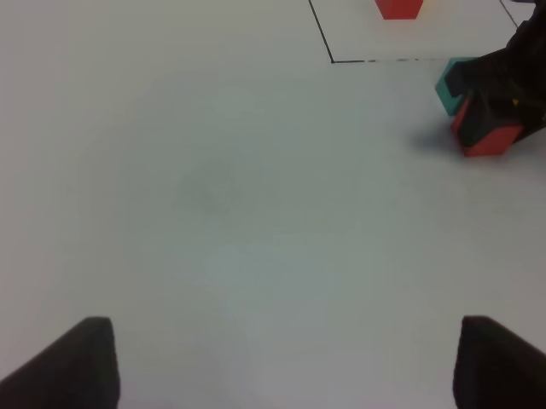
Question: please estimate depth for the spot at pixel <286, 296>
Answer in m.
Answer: 0.347 m.

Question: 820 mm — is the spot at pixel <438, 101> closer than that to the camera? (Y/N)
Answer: Y.

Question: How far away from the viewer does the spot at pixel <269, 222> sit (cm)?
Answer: 37.9 cm.

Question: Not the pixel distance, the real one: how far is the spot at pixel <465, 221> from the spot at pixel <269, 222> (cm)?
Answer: 15.4 cm.

